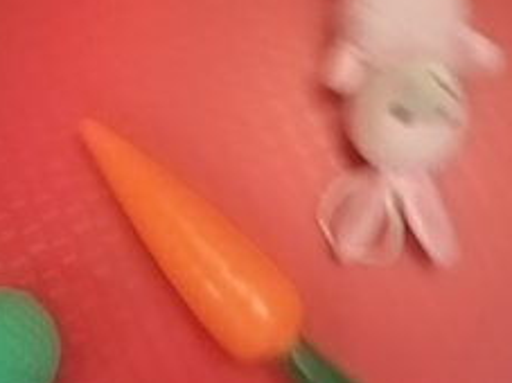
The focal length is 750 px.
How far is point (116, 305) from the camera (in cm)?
24.8
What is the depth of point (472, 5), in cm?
26.4
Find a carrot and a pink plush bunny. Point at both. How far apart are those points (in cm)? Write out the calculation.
Carrot: pixel (226, 278), depth ~ 22.3 cm
Pink plush bunny: pixel (407, 46), depth ~ 23.2 cm
Gap in the image plane ~ 9.0 cm
Depth gap = 23.2 - 22.3 = 0.9 cm
Distance = sqrt(gap in the image plane**2 + depth gap**2) = sqrt(9.0**2 + 0.9**2) = 9.0 cm
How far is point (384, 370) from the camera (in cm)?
24.6
